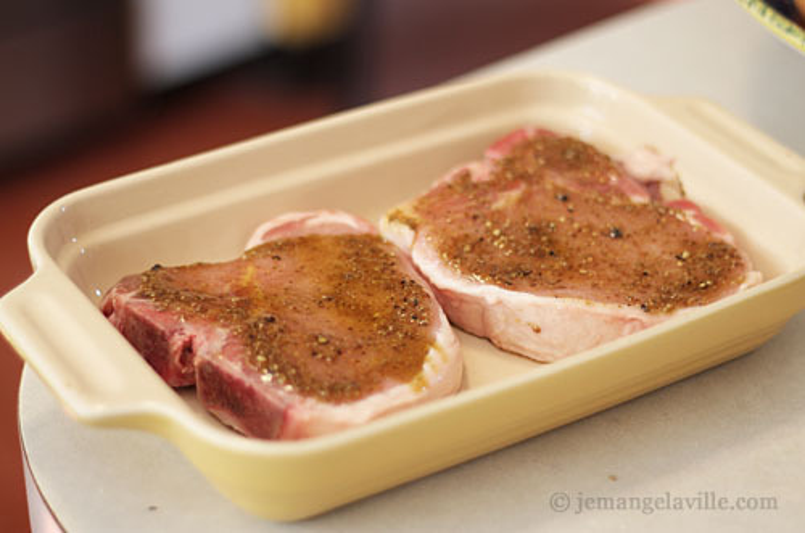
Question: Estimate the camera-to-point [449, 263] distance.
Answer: 52.6 cm.

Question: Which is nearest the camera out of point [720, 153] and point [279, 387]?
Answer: That would be point [279, 387].

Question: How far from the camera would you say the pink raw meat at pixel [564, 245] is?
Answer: About 53.2 cm.

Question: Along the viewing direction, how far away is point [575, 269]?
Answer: Roughly 51.9 cm from the viewpoint.

